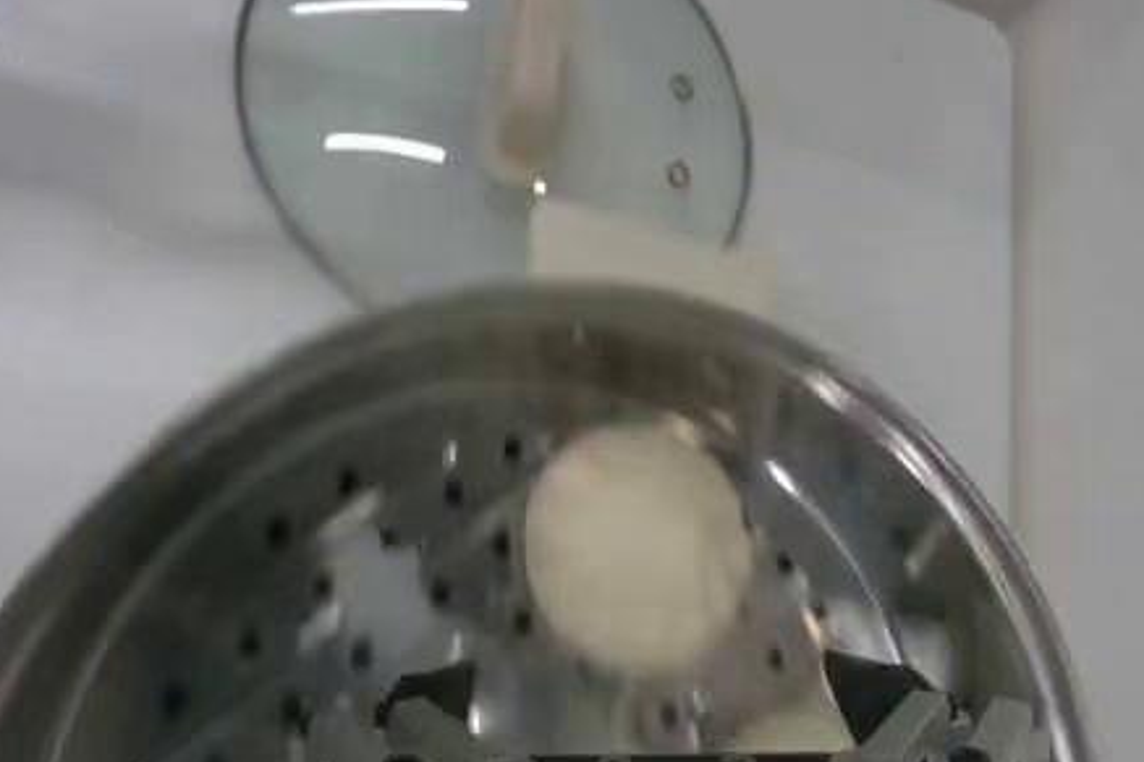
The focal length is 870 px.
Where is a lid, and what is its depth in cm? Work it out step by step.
Position in the image: (448, 98)
Opposite edges: (247, 141), (747, 141)
Size in pixels = 747 - 247 = 500 px
Actual size ≈ 28.0 cm
Depth = focal length × actual size / size in pixels = 870 × 28.0 / 500 = 48.7 cm
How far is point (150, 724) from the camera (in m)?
0.238
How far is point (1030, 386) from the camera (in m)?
0.546
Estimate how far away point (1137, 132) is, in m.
0.510
